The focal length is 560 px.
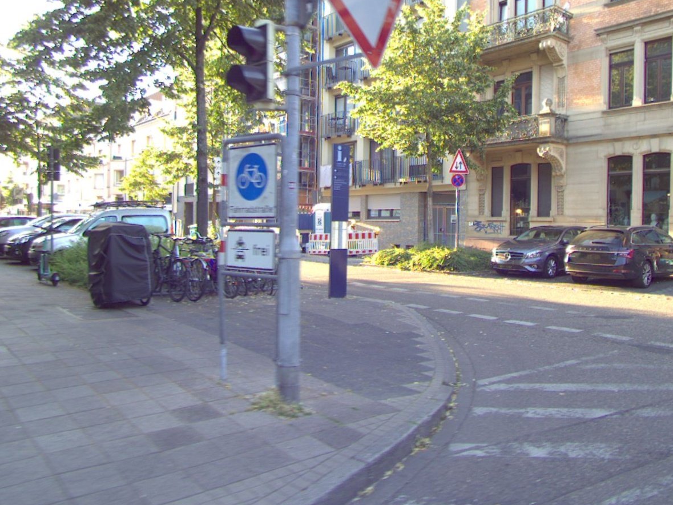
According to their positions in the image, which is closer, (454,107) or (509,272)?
(509,272)

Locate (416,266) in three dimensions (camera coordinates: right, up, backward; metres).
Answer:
(2.55, -0.41, -18.01)

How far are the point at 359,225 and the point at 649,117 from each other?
15.0 meters

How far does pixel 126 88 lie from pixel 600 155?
16.6 m

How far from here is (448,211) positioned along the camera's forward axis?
26.5 meters

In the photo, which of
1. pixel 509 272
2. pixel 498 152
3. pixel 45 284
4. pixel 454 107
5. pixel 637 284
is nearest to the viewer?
pixel 45 284

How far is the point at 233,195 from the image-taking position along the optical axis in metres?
4.69

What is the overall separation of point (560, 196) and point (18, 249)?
62.7ft

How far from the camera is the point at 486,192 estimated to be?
24.3m

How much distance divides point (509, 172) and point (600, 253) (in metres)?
13.8

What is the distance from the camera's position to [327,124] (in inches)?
1263

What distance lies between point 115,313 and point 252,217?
4276 mm

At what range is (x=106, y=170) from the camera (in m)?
62.2

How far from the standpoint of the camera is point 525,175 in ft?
76.0

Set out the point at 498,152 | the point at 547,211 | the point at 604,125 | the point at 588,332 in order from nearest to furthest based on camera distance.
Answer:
the point at 588,332 → the point at 604,125 → the point at 547,211 → the point at 498,152

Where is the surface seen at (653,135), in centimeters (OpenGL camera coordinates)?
(1077, 383, -1919)

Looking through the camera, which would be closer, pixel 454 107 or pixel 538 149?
pixel 454 107

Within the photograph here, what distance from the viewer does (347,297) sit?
10373 mm

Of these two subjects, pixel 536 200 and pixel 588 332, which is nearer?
pixel 588 332

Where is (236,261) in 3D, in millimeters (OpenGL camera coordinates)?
(-837, -67, -4662)

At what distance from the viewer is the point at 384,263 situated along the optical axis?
19.1m

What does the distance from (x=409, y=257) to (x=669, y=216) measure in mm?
8814

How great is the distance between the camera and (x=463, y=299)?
11.0m
